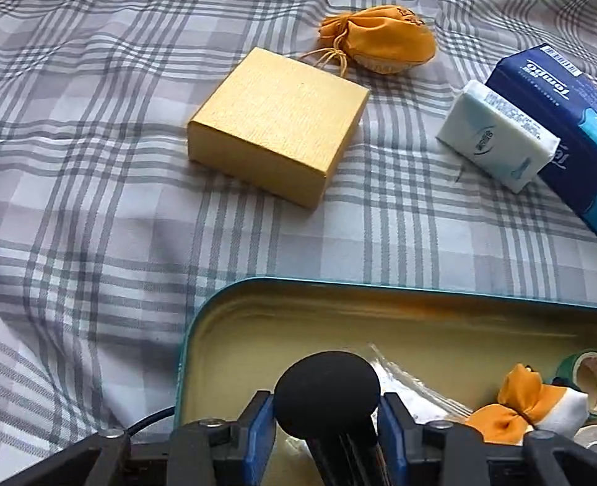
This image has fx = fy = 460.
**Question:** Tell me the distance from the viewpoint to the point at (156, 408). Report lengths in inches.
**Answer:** 8.8

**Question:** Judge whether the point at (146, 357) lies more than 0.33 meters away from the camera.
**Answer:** no

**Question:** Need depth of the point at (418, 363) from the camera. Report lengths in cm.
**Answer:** 24.6

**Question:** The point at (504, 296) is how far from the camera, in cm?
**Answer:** 24.7

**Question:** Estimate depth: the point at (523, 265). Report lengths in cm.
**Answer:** 28.5

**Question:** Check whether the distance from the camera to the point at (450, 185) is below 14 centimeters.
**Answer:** no

